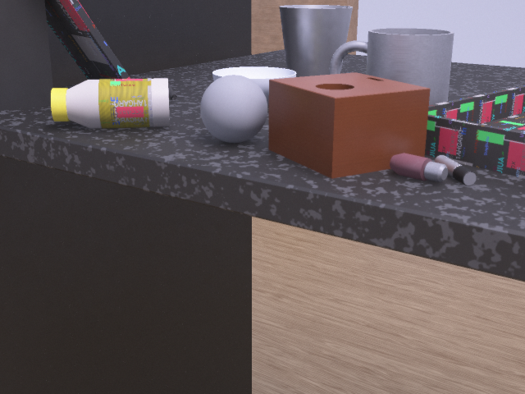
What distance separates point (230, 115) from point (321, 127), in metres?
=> 0.093
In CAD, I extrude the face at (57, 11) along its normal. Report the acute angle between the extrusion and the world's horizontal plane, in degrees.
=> 32
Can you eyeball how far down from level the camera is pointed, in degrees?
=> 19
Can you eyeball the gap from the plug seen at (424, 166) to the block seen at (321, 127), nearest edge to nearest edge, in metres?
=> 0.007
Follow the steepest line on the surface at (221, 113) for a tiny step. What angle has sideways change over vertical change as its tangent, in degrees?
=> 3
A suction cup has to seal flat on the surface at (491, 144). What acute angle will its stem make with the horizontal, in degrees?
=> 0
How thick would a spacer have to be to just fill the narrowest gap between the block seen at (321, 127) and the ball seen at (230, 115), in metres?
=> 0.010
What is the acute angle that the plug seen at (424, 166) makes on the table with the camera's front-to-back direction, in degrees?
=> 46
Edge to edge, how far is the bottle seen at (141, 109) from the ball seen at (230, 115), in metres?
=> 0.043
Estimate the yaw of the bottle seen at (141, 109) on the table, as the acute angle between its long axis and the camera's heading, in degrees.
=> 82
